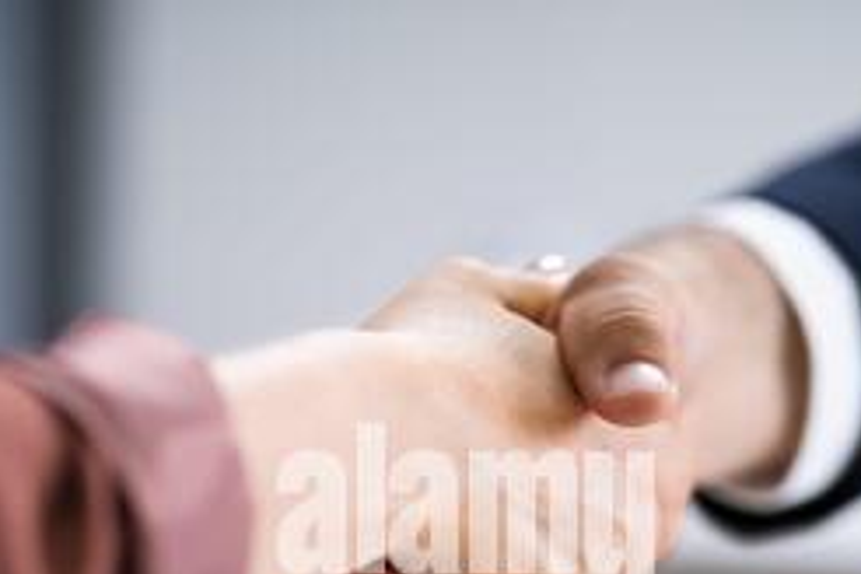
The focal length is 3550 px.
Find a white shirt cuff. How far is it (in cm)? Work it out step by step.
Pixel: (824, 348)
Edge pixels: (789, 211), (827, 491)
Size in the image = √((827 - 789)² + (491 - 211)²) = 283 px
Actual size ≈ 8.3 cm
Depth = focal length × actual size / size in the image = 3550 × 8.3 / 283 = 104.1 cm
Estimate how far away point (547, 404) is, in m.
0.903
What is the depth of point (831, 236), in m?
1.050
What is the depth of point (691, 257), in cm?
101.3
